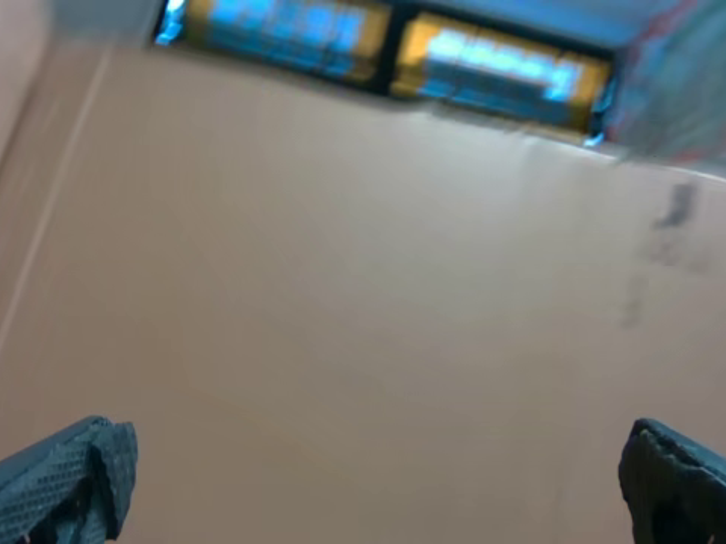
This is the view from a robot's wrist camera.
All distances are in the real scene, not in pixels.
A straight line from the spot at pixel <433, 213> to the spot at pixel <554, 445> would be 14.2 inches long.
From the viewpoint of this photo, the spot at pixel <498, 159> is 28.4 inches away.
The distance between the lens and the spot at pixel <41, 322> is 26.9 inches.
